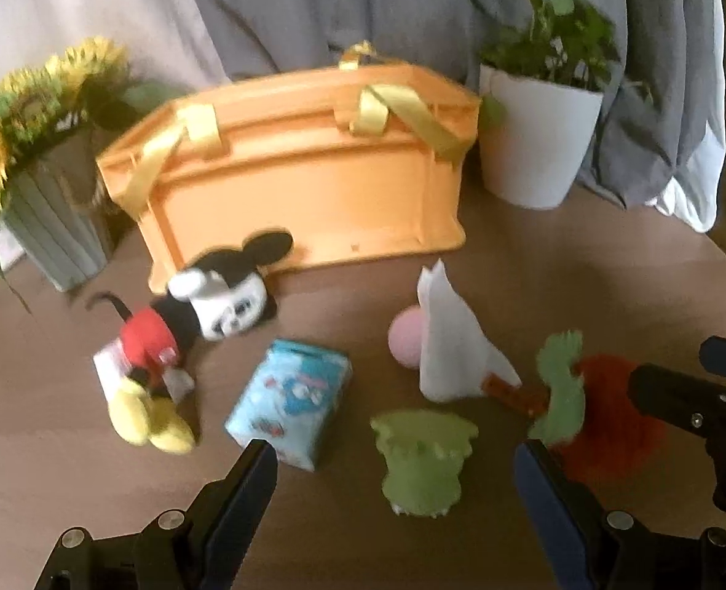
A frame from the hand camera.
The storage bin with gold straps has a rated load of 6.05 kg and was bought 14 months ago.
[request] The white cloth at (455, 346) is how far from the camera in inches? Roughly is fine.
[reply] 8
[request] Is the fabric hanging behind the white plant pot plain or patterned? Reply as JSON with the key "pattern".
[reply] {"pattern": "plain"}
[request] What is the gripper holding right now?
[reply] Nothing that can be seen
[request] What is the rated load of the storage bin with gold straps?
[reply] 6.05 kg
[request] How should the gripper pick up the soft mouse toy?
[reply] Grip it gently around the body and lift it slowly, without pulling on its thin tail.
